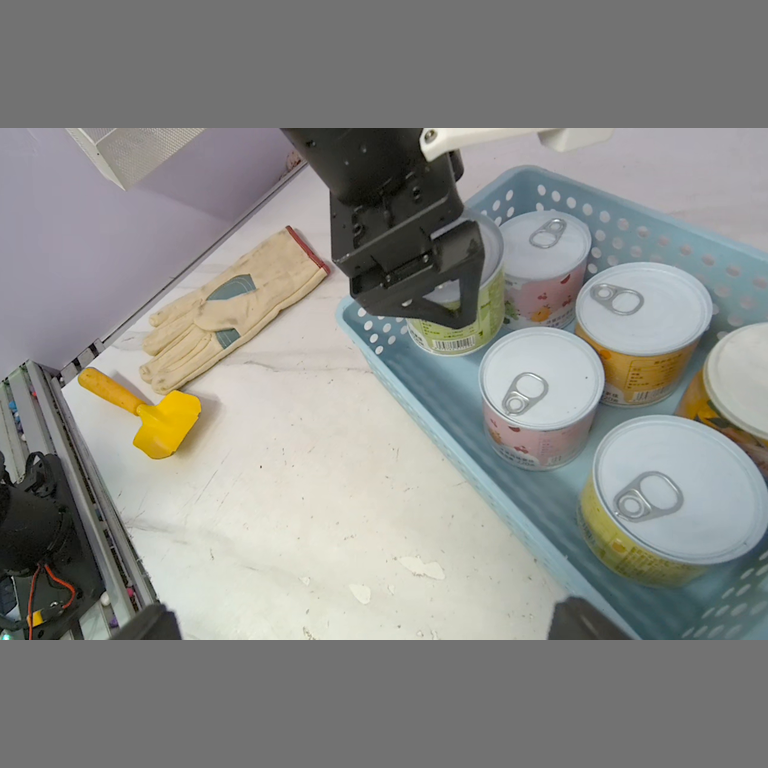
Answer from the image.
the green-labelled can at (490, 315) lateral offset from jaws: right 89 millimeters
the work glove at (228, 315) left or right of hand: left
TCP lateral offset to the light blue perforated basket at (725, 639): right 154 millimeters
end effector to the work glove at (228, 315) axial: 398 millimeters
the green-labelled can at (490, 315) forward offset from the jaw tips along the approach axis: 212 millimeters
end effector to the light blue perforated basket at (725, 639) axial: 48 millimeters
